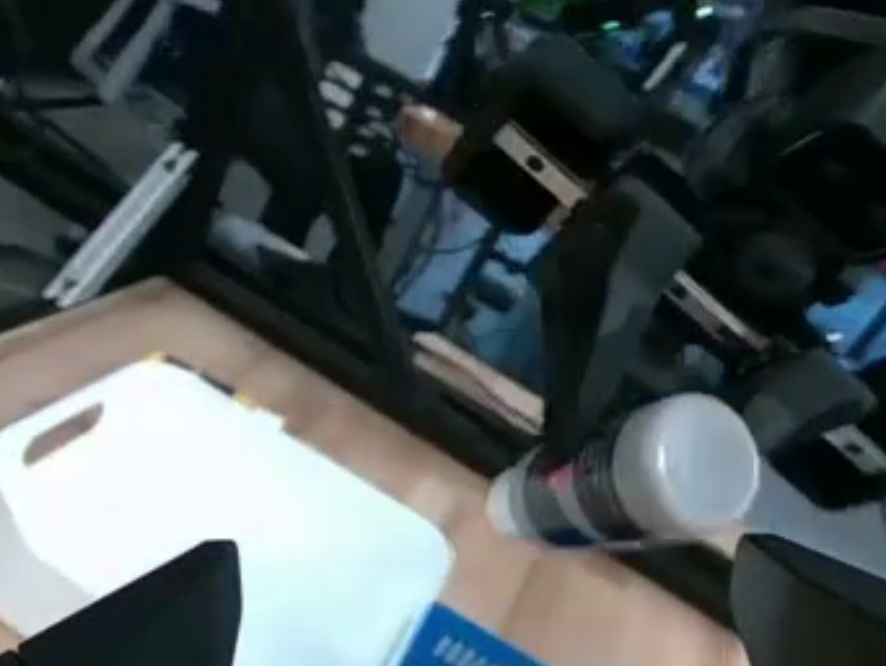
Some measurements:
How much jaw opening does the bottle at pixel [654, 485] require? Use m.
Answer:
0.029 m
